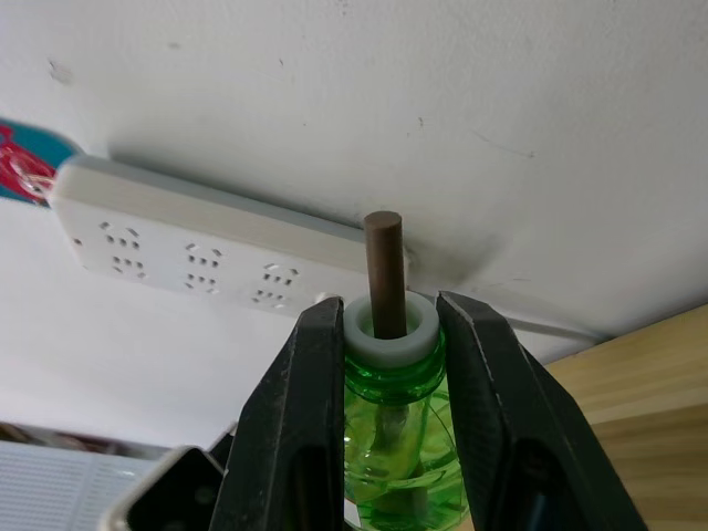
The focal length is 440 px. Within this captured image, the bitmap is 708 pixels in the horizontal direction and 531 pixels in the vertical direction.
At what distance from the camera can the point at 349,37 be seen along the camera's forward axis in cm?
14.7

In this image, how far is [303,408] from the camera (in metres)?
0.064

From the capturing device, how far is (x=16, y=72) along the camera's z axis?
0.167m

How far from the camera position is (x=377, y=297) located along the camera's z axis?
0.087 m

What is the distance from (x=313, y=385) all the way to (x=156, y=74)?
5.93 inches

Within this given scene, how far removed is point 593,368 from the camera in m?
0.343

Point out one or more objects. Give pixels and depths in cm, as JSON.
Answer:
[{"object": "brown wick", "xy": [384, 277], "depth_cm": 8.5}, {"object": "green liquid bottle", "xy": [389, 426], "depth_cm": 9.2}]

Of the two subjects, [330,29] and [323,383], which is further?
[330,29]

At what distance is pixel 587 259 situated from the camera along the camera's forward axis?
24.0 cm

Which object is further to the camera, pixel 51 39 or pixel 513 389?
pixel 51 39

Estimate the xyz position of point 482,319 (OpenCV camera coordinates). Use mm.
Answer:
(24, 10, 81)

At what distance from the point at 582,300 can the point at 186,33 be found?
0.270 m

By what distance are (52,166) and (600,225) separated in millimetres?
275

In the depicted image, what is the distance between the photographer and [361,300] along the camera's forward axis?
0.313ft

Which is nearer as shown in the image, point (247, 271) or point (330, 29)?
point (330, 29)

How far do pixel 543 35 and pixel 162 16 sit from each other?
12.7 centimetres

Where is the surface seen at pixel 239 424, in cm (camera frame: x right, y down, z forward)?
(-1.7, 2.4, 6.4)

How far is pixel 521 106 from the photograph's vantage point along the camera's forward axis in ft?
0.530
